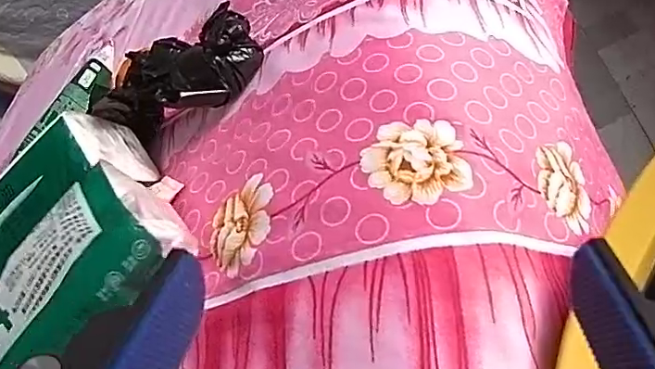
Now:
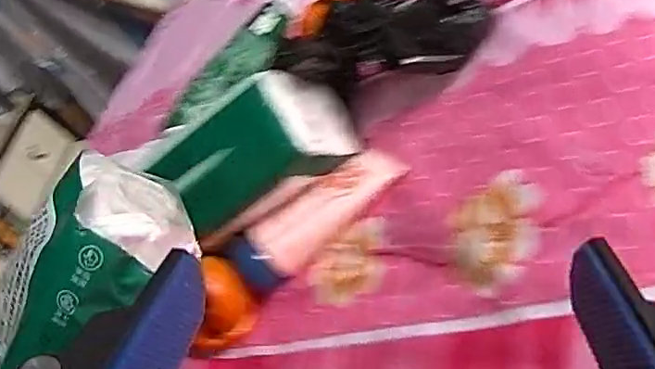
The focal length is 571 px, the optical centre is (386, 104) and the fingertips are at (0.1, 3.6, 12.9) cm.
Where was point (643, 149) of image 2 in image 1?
[362, 144]
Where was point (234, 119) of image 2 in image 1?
[43, 153]
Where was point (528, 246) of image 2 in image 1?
[263, 232]
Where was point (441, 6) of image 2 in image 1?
[214, 47]
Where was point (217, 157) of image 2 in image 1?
[31, 186]
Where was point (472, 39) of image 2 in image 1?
[243, 75]
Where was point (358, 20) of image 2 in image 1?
[153, 67]
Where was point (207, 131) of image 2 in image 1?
[22, 165]
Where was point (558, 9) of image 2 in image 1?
[312, 41]
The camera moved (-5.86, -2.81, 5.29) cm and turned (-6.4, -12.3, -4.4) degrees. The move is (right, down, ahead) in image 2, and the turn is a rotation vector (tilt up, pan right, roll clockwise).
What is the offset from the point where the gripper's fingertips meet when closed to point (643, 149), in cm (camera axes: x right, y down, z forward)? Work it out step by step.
Same point in image 1: (362, 144)
Lens distortion: too large to triangulate
Depth by eye ~ 21.5 cm
Right of the camera ~ 10.4 cm
Down from the camera ~ 1.8 cm
Offset = (right, down, depth) - fingertips = (10.4, 1.8, 21.5) - (0.1, 3.6, 12.9) = (10.3, -1.8, 8.6) cm
Would the fingertips close on that exact spot? no
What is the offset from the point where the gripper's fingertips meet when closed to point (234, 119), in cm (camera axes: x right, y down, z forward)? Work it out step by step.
Same point in image 1: (43, 153)
Lens distortion: large, but it mostly cancels out here
Corrected for the turn = (43, 153) rotated by (6.4, 12.3, 4.4) degrees = (193, 68)
Parallax in y = 68 - 119 = -51 px
Pixels from centre = 68 - 104 = -36 px
Depth = (focal length * move down - pixels from centre * move ahead) / parallax = (571 * (-2.81) - (-36) * 5.29) / (-51) = (-1604.51 - (-190.44)) / (-51) = -1414.07 / (-51) = 27.7 cm
Right of the camera ~ -7.5 cm
Down from the camera ~ 0.8 cm
Offset = (right, down, depth) - fingertips = (-7.5, 0.8, 27.7) - (0.1, 3.6, 12.9) = (-7.6, -2.8, 14.8) cm
Would the fingertips close on that exact spot? no
